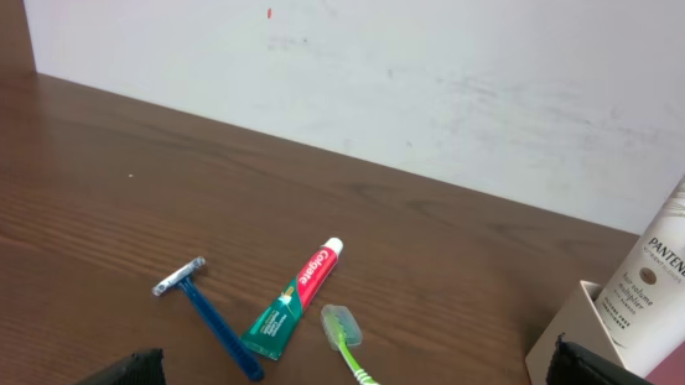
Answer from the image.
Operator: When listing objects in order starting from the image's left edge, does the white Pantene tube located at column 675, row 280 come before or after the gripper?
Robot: After.
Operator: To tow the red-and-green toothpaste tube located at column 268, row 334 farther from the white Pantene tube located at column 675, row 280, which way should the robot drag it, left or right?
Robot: Left.
